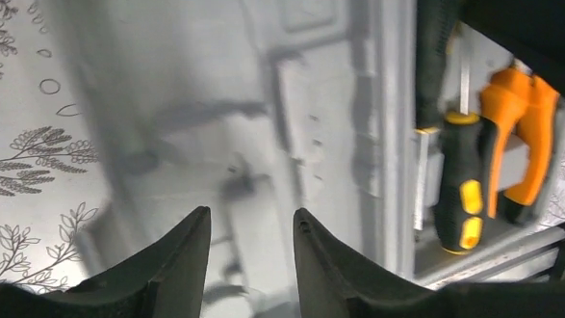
Turning the image 90 degrees counterclockwise, in which half would the screwdriver near [459, 208] land, top or bottom? Answer: top
Suppose the lens faces north horizontally: is the screwdriver near [459, 208] more to the west or east of the image centre? Answer: east
